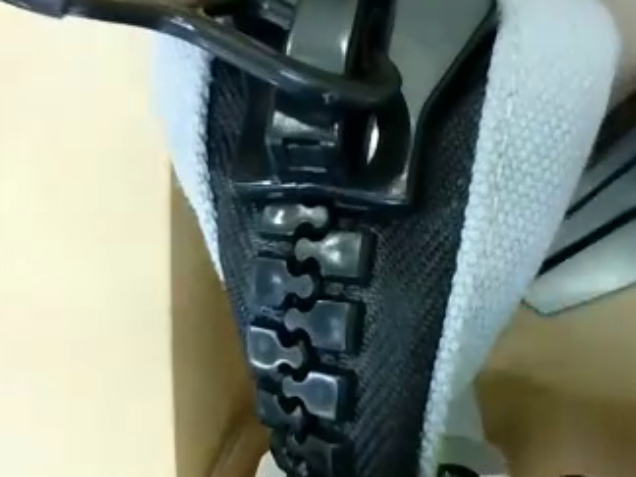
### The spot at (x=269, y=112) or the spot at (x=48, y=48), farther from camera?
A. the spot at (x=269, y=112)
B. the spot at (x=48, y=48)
B

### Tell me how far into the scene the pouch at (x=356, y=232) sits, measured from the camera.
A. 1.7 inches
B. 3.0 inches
B

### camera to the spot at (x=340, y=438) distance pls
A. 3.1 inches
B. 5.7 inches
A

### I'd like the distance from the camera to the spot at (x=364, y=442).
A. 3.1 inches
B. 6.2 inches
A

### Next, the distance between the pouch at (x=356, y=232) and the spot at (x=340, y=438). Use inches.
0.9 inches

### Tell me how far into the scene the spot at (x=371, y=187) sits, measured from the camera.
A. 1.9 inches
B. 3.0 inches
B

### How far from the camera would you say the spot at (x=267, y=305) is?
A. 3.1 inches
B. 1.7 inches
A

